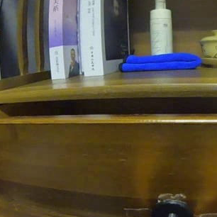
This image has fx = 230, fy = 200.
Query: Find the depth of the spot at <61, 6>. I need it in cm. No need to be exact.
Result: 36 centimeters.
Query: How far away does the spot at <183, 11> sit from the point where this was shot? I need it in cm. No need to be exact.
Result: 49 centimeters.
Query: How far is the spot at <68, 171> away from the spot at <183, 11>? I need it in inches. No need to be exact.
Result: 20 inches.
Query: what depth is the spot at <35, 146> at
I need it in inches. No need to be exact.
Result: 6 inches.
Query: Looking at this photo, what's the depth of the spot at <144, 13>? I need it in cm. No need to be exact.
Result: 52 centimeters.
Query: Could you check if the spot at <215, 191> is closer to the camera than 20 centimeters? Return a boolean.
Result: True
